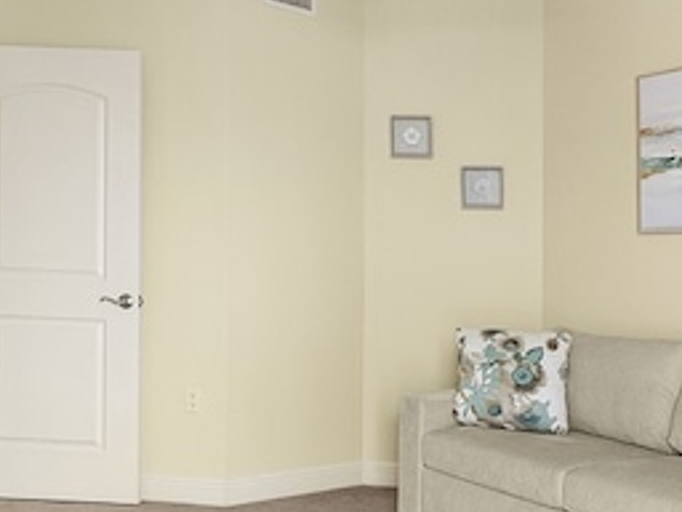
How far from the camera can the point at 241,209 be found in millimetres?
4113

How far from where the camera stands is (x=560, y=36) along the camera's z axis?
4.31 meters

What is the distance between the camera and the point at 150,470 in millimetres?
4027

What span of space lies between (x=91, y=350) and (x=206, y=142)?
1.08 meters

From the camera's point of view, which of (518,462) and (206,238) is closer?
(518,462)

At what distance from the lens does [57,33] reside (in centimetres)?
415

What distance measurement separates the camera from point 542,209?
436 cm

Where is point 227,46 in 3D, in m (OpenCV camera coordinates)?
(-0.52, -0.94, 4.10)

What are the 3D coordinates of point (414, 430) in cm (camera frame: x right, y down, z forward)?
(29, 70, 346)

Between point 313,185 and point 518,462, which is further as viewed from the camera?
point 313,185

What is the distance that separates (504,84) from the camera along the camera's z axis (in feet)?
14.5

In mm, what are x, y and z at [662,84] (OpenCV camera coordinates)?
(1354, -716, 3778)

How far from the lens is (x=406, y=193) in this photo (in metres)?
4.47

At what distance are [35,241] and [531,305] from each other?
7.76ft

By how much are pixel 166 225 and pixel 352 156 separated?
1.01 m

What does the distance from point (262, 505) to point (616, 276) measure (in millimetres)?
1915

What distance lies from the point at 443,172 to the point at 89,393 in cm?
201

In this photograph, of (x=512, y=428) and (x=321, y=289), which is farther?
(x=321, y=289)

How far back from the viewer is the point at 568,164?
167 inches

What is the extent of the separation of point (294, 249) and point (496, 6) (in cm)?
156

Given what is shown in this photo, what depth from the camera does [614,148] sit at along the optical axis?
4003 mm
